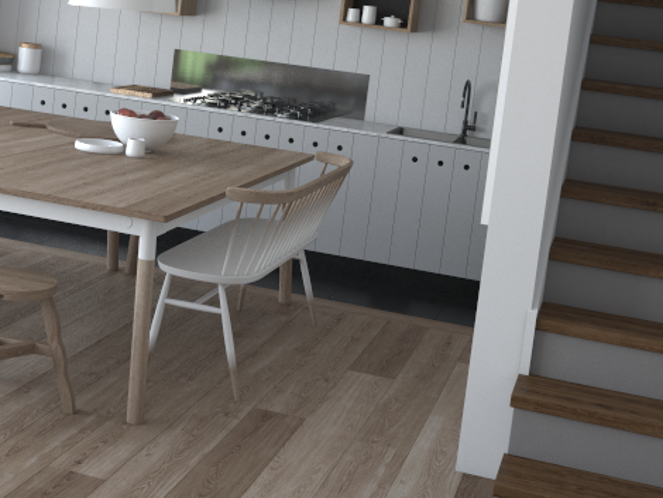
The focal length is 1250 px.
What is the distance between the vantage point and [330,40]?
7.98 m

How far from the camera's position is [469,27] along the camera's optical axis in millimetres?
7766

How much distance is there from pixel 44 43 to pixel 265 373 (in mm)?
4184

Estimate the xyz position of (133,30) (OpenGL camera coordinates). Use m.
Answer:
(-1.34, 1.47, -8.29)

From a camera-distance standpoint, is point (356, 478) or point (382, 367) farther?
point (382, 367)

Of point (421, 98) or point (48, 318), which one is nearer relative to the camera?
point (48, 318)

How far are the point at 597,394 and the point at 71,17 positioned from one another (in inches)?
211

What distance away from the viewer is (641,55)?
538cm

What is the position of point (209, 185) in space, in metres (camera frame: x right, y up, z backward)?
(-0.48, 0.25, -4.91)

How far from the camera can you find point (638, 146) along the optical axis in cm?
490

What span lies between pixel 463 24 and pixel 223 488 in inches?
177

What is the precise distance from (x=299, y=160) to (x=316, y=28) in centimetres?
230

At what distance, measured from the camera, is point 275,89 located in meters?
8.12

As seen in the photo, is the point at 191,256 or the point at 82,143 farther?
the point at 82,143

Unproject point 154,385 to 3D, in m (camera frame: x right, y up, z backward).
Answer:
(-0.67, -0.52, -4.83)

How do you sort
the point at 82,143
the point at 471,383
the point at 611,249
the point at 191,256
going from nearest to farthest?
the point at 471,383
the point at 611,249
the point at 191,256
the point at 82,143

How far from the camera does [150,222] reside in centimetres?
432

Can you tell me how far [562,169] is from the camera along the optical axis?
187 inches

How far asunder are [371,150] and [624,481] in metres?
3.74

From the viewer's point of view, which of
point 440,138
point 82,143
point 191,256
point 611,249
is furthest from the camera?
point 440,138

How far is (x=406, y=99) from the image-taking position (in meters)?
7.94

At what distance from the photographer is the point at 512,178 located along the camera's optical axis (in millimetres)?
4201

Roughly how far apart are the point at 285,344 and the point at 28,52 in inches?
146
